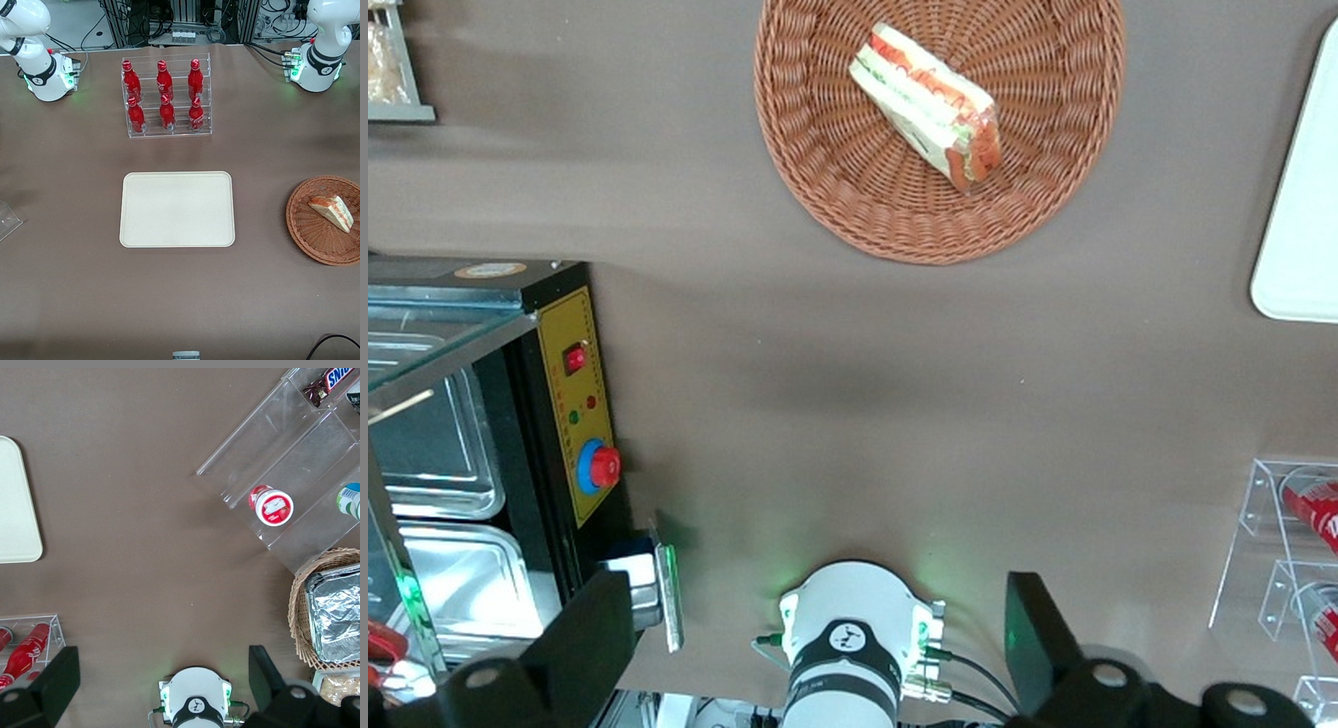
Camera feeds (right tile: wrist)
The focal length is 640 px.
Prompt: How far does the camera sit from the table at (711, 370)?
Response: 0.686m

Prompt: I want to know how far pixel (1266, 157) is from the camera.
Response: 0.548m

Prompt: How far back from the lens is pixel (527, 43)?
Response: 0.585m

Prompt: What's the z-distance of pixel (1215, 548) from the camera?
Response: 0.699m

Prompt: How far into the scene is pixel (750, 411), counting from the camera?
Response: 0.700m

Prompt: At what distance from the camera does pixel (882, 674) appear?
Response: 0.624m

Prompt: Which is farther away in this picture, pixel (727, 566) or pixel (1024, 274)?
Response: pixel (727, 566)

